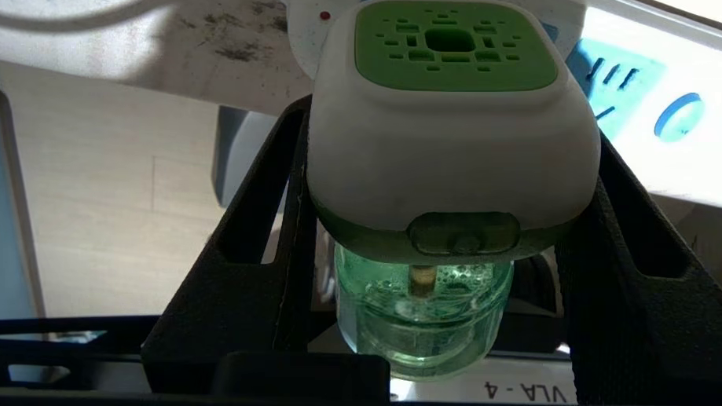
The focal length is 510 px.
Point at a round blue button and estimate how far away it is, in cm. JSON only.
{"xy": [678, 120], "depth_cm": 18.9}
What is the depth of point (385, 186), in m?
0.088
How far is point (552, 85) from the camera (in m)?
0.091
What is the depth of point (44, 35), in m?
0.169
